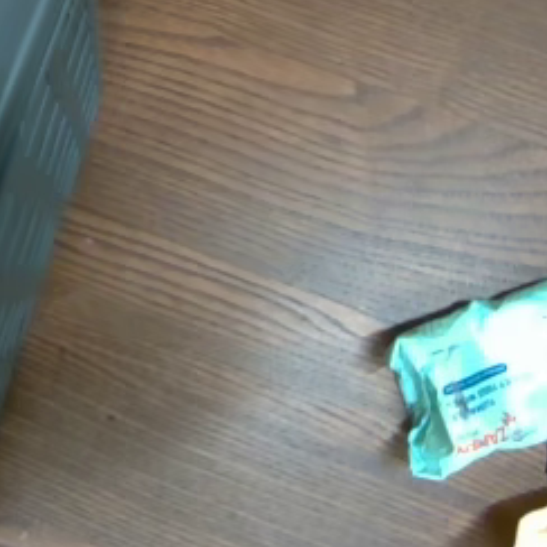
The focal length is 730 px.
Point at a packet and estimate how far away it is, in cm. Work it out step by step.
Pixel: (494, 364)
Edge pixels: (473, 301), (520, 446)
Size in pixels = √((520 - 473)² + (446 - 301)²) = 152 px
Real size ≈ 7.4 cm
Depth = focal length · real size / size in pixels = 730 · 7.4 / 152 = 35.5 cm
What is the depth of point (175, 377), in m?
0.390
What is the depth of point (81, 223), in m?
0.404
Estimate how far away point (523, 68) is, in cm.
41.8
